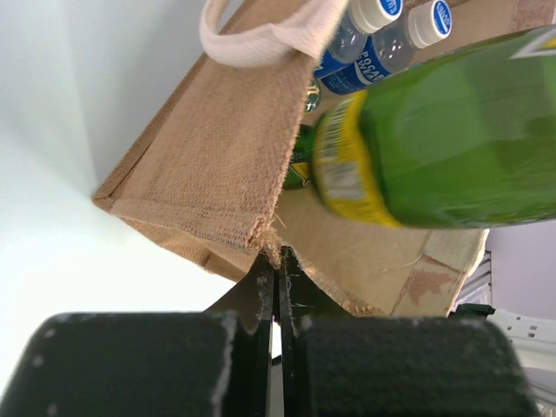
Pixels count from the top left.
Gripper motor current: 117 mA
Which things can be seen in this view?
A brown fabric bag, green bottles, clear bottles with white caps, and black gripper fingers
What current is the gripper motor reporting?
117 mA
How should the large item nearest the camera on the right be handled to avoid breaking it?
Hold it firmly and lower it gently
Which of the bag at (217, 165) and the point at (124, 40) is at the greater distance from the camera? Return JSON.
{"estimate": "point at (124, 40)"}
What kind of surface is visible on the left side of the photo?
It is a plain, smooth white surface.
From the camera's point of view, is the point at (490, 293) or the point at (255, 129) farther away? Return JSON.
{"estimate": "point at (490, 293)"}
